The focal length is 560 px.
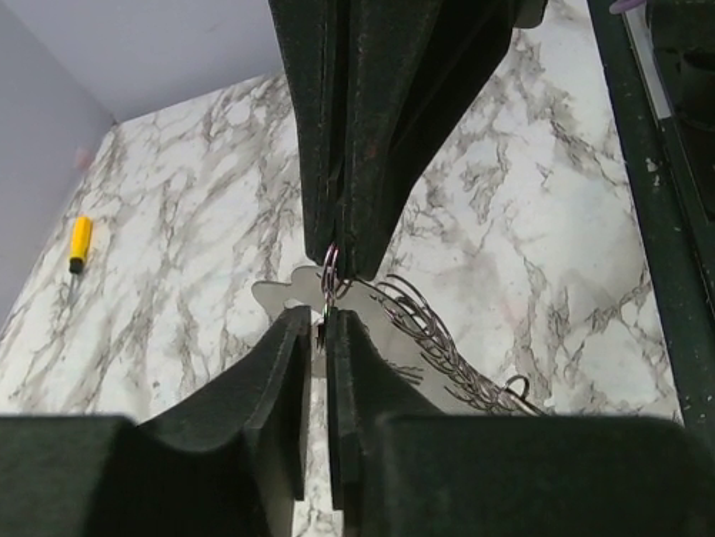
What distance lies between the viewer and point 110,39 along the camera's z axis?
0.782 meters

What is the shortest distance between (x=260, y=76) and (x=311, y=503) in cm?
58.3

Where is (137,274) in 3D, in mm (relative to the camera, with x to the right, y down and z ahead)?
(-247, 7, 623)

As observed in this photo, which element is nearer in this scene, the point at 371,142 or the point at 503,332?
the point at 371,142

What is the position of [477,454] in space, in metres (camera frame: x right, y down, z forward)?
(0.007, 0.011, 0.033)

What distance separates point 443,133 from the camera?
0.496ft

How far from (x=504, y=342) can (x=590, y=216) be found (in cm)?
12.1

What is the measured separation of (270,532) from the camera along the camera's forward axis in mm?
73

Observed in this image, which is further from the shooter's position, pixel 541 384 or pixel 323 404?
pixel 323 404

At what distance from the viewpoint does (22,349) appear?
0.634 metres

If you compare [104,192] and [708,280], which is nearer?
[708,280]

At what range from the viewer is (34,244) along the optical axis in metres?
0.748

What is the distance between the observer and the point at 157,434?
2.65 inches

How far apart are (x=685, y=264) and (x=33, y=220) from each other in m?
0.765

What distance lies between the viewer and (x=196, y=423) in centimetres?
7.5

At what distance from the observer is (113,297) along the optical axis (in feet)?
2.022

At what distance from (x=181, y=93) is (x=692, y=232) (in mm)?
726

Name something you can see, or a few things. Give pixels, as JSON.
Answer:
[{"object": "keyring", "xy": [331, 276]}]
